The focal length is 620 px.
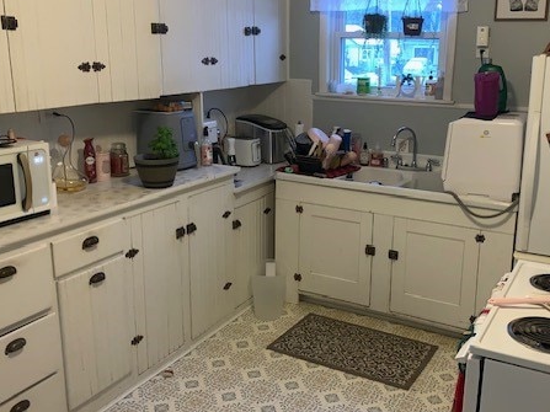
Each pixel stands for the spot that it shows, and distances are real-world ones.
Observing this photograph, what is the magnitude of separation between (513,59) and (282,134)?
1.55 metres

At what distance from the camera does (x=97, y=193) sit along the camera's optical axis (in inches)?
118

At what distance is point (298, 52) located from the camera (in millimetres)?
4245

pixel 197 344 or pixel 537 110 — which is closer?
pixel 537 110

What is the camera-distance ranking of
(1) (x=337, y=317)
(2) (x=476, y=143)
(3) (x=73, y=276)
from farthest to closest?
(1) (x=337, y=317)
(2) (x=476, y=143)
(3) (x=73, y=276)

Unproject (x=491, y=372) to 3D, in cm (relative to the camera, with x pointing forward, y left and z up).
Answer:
(156, -56, -43)

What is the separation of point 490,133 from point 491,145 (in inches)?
2.5

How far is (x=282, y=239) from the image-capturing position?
12.8 ft

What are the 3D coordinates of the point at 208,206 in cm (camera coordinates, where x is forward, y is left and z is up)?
(337, 36, 0)

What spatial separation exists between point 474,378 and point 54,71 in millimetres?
2070

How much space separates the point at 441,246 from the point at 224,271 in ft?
4.06

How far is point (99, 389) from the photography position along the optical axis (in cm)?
286

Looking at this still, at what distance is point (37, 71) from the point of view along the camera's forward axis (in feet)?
8.51

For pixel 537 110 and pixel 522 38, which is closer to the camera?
pixel 537 110

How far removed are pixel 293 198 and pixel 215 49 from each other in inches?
39.2

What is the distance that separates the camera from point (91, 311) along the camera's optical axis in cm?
275

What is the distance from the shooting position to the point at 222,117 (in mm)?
4184

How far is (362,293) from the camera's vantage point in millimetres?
3693

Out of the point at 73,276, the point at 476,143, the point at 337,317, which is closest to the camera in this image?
the point at 73,276

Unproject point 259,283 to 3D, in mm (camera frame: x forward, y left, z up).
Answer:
(3815, 96, -477)

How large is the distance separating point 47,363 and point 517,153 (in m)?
2.37

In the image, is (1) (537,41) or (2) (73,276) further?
(1) (537,41)

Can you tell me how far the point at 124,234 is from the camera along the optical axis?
9.39 feet
